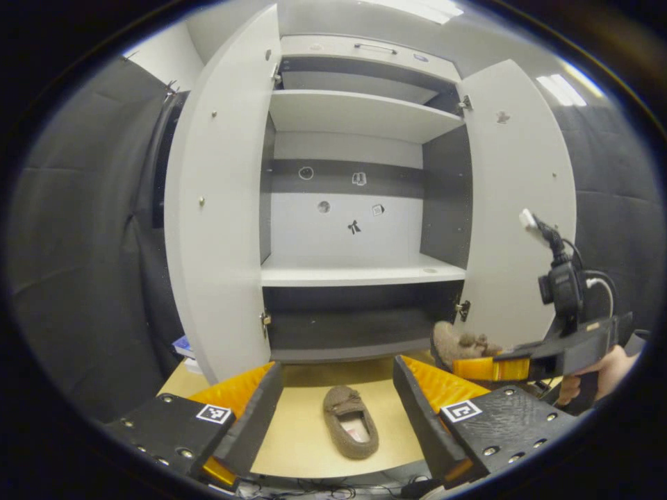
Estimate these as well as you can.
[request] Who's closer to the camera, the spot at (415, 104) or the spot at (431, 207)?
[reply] The spot at (415, 104)
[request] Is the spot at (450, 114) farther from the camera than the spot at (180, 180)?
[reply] Yes
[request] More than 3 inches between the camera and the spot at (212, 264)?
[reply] Yes
